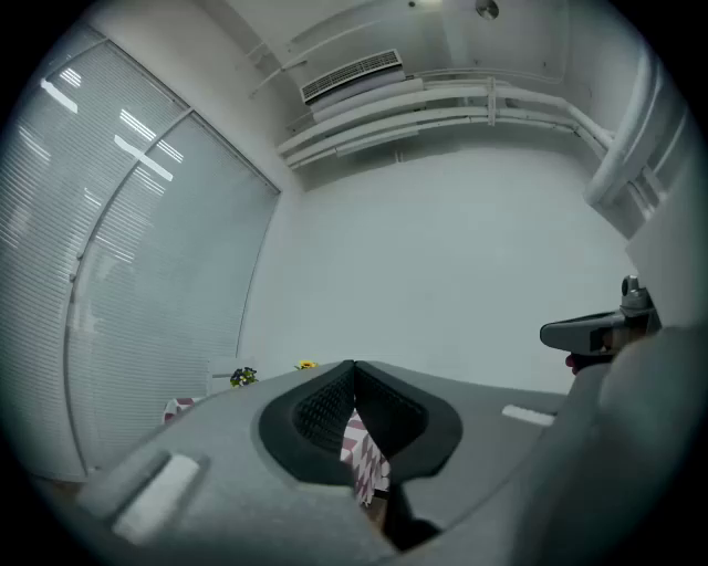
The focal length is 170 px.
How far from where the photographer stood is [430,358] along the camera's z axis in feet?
2.572

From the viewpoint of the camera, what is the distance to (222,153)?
862mm

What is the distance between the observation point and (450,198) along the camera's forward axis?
1030 mm

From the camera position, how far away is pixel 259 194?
1222 mm

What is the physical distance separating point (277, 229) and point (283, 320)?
80.9cm

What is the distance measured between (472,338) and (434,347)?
21.0cm

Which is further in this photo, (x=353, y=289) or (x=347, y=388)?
(x=353, y=289)

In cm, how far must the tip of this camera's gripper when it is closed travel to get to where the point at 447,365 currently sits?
87.2

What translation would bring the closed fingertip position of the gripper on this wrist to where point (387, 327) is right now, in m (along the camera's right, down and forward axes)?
(0.186, 0.206, 0.814)

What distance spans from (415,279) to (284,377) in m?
0.965

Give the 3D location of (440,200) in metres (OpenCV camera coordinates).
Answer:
(0.628, -0.593, 1.056)

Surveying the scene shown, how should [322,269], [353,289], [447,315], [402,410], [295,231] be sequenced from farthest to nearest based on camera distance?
[295,231] → [322,269] → [353,289] → [447,315] → [402,410]

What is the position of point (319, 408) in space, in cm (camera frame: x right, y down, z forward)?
(-1.7, 6.1, 6.9)

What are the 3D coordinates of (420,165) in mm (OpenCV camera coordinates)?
(592, -1038, 1239)

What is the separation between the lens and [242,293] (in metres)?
1.091

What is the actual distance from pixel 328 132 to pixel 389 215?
40.98 inches

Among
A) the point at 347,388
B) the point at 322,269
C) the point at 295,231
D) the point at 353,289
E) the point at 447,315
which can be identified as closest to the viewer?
the point at 347,388

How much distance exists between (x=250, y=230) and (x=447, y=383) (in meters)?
1.456

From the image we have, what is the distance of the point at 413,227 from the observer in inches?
42.18

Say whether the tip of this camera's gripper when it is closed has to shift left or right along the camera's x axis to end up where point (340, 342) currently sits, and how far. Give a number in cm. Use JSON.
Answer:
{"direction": "left", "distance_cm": 9.2}

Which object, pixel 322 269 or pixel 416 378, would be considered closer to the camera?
pixel 416 378

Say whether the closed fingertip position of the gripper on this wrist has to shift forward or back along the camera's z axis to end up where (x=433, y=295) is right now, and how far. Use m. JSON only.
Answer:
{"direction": "forward", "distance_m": 0.776}

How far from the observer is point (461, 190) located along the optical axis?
1.015 meters

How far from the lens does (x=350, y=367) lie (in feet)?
0.318

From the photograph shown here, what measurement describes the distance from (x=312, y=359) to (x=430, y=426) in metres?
1.126

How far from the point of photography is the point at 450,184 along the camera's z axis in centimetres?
106.8

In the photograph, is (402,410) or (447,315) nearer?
(402,410)
